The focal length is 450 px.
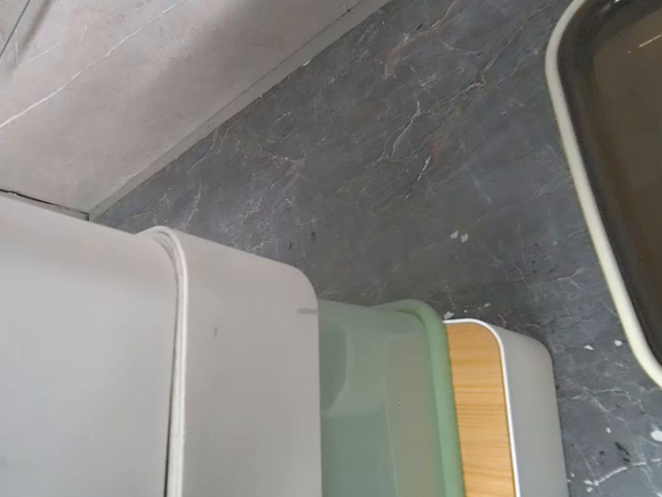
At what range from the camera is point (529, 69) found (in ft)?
1.10

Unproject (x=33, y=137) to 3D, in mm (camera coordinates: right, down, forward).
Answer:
(-411, -144, 565)

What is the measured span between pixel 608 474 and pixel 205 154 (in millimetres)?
470

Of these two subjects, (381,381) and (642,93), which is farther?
(642,93)

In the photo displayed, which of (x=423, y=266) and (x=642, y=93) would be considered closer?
(x=642, y=93)

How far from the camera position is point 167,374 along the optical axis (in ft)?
0.35

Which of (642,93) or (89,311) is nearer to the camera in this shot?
(89,311)

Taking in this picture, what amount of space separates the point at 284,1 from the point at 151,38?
0.14 m

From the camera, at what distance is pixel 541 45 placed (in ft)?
1.09

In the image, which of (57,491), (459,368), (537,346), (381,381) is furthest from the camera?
(537,346)

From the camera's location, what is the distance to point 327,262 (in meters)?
0.40

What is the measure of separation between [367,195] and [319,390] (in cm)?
26.5

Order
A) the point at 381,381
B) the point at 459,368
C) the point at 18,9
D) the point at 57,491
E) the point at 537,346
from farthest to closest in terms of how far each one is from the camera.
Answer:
the point at 18,9
the point at 537,346
the point at 459,368
the point at 381,381
the point at 57,491

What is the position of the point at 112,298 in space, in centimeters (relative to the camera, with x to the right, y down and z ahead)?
(-5.1, 1.1, 9.7)

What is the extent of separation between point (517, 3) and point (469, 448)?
0.934 ft

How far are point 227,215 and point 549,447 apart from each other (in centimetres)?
36.3

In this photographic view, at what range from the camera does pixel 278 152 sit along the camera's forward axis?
0.47 meters

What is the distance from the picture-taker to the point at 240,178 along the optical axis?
497mm

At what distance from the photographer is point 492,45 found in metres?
0.35

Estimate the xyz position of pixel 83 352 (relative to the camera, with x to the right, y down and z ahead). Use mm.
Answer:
(-54, 21, 89)

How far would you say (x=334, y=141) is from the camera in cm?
42.5

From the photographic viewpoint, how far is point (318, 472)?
0.440 ft

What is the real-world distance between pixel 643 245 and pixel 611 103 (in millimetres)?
64
